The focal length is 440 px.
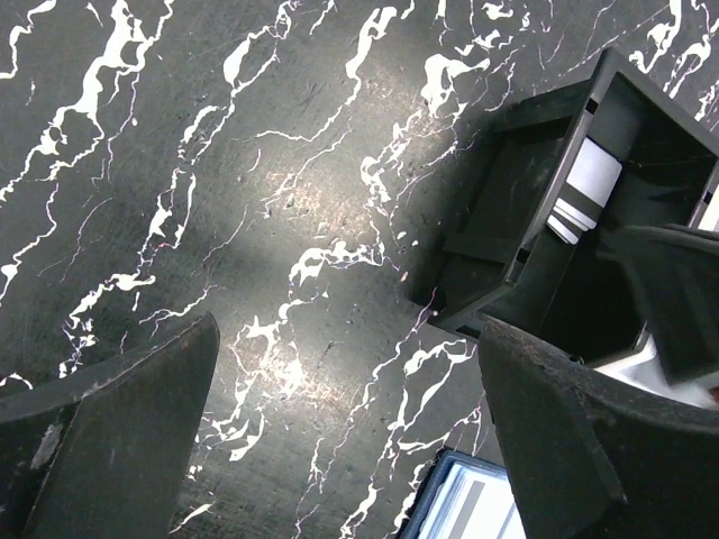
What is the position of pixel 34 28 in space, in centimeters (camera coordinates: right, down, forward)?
(-16.0, -12.3, 21.9)

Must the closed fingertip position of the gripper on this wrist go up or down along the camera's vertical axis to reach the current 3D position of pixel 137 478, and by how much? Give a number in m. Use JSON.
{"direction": "down", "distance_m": 0.026}

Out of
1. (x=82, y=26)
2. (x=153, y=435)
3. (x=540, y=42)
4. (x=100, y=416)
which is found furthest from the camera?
(x=540, y=42)

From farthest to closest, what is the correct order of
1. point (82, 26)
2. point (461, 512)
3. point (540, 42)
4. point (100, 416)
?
point (461, 512), point (540, 42), point (82, 26), point (100, 416)

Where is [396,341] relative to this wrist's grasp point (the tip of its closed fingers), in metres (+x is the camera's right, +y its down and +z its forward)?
(0.033, 0.030, 0.160)

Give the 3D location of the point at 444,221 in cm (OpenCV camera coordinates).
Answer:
(6.4, -3.5, 30.7)

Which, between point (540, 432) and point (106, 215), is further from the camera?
point (106, 215)

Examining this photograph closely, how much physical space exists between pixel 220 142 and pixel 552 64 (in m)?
0.241

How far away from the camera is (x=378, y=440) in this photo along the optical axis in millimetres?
316

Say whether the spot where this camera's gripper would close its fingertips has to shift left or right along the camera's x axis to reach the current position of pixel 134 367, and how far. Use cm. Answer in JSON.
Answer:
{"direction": "left", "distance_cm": 4.6}

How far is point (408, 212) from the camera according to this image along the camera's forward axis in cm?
29.7

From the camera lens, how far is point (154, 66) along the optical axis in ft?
0.781

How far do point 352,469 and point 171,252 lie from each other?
19.5 centimetres

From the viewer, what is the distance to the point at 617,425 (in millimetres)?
71

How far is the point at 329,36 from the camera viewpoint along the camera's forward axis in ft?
0.867

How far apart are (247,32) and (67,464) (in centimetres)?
24.6

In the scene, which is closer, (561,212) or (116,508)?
(116,508)

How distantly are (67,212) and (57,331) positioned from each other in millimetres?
67

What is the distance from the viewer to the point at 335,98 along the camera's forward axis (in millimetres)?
271

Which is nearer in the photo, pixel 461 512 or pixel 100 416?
pixel 100 416

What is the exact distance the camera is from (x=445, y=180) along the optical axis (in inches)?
11.89

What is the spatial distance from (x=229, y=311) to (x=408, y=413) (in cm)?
14.9

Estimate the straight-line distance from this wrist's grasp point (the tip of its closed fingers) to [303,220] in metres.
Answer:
0.140

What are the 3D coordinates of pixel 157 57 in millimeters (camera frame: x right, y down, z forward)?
(-106, -117, 238)

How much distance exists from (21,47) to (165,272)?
132mm

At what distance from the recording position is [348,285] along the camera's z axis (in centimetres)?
29.2

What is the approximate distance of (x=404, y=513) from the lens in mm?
333
